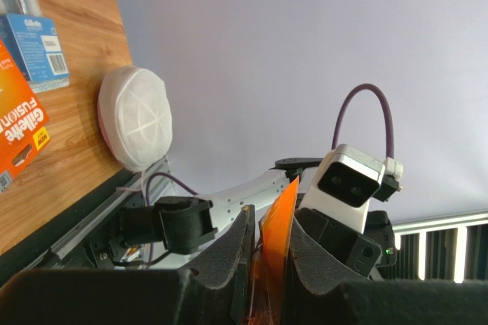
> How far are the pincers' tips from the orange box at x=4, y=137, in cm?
28.7
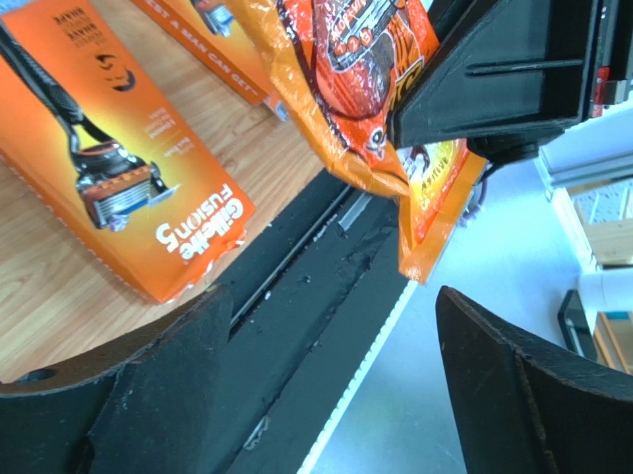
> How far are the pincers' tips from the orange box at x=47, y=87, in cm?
21.1
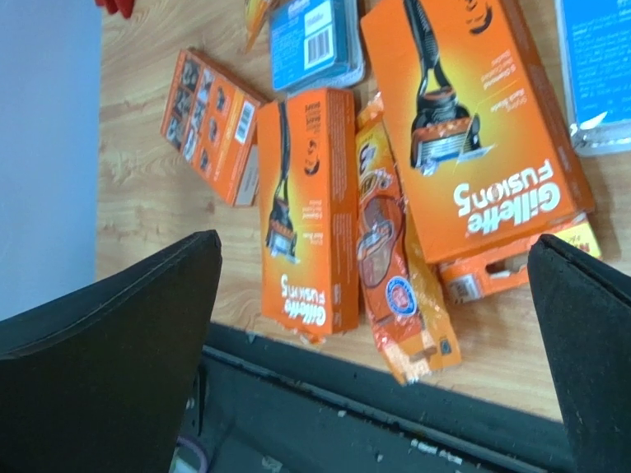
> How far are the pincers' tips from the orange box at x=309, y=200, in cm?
24.3
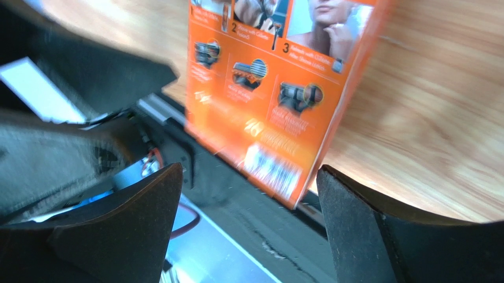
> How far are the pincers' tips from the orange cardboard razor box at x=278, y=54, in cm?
6.7
